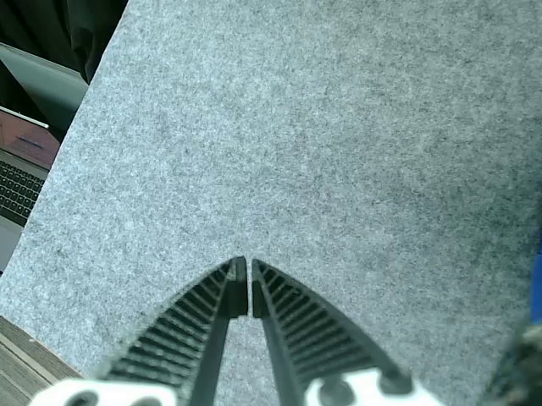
The distance between the lens and the surface at (201, 306) is eleven centimetres.
The distance between the lens and the surface at (417, 287) is twenty-seven centimetres.
The straight-line distance between the surface at (201, 306) and the surface at (119, 94) is thirty-two centimetres.
The surface at (119, 94) is more remote from the camera than the surface at (427, 323) by ten centimetres.
From the lens, the surface at (380, 55) is about thirty centimetres away.
Between the surface at (528, 66) and the surface at (427, 323), the distance is nineteen centimetres.
From where the picture was taken, the surface at (528, 66) is about twenty-seven centimetres away.
The 3D distance between the surface at (251, 118) and the surface at (380, 55) comes to eleven centimetres.
